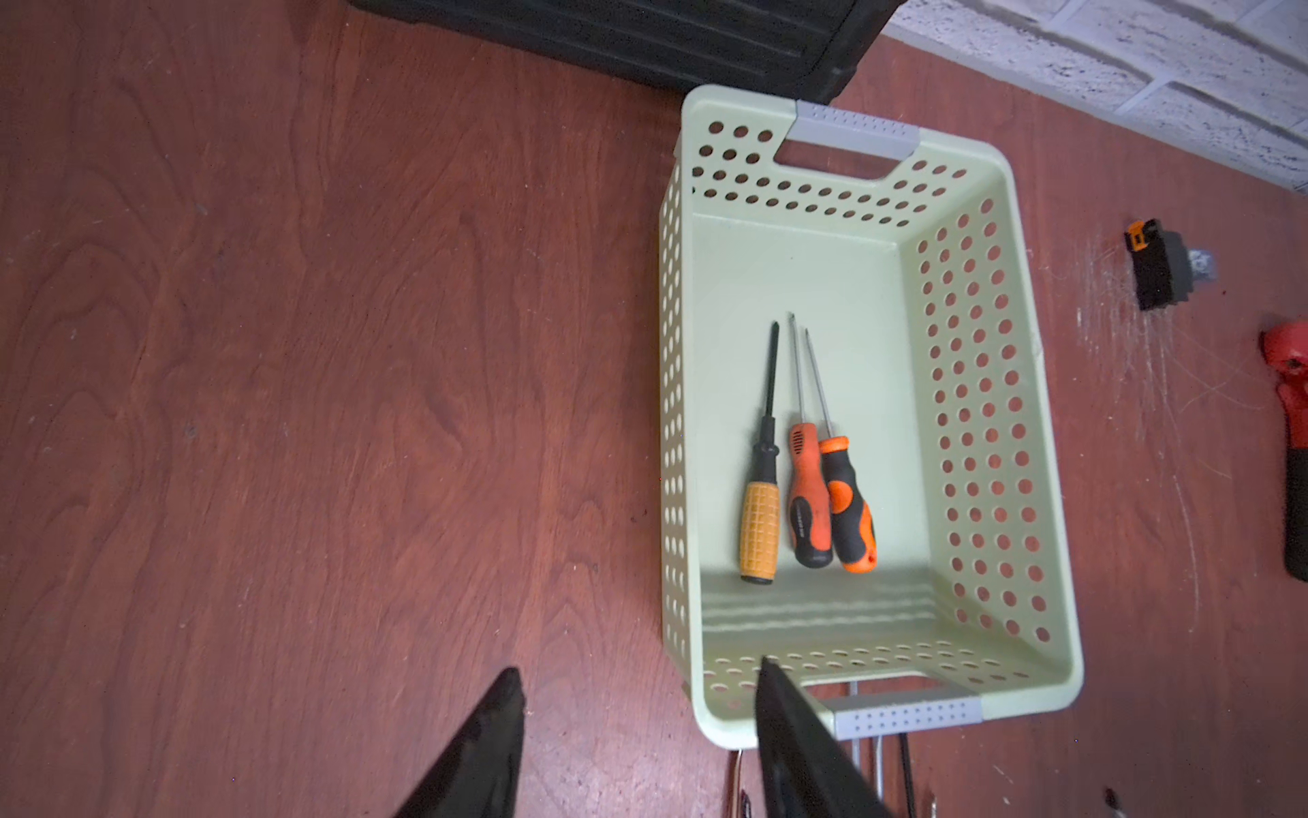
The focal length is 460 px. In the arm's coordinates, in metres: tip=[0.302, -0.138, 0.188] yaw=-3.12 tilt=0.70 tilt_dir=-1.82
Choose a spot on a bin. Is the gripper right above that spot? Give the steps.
Bin: at (792, 270)
Where the gripper would land: (572, 581)
Offset right in the picture ~ 0.148 m
Offset up in the picture ~ 0.192 m
Picture right, in the arm's axes = (cos(yaw), sin(yaw)) = (cos(-3.12), sin(-3.12)) = (-1.000, -0.022)
Picture up, in the arm's axes = (-sin(yaw), cos(yaw)) = (0.022, -1.000)
Move = offset right * picture right + offset up * picture up = 0.148 * (-1.000, -0.022) + 0.192 * (0.022, -1.000) = (-0.144, -0.195) m
Target = tip + move = (0.302, -0.138) + (-0.144, -0.195) = (0.158, -0.333) m
Length of the move = sqrt((-0.144)**2 + (-0.195)**2) = 0.242 m
Lined up (within 0.02 m)? 0.242 >= 0.02, so no
